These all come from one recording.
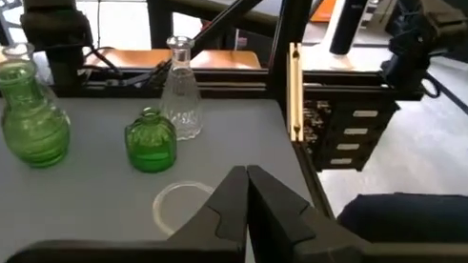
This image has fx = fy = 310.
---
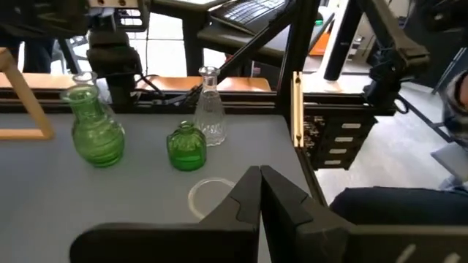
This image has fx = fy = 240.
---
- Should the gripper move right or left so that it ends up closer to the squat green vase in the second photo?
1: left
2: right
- 1
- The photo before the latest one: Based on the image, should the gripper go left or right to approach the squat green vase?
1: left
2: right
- 1
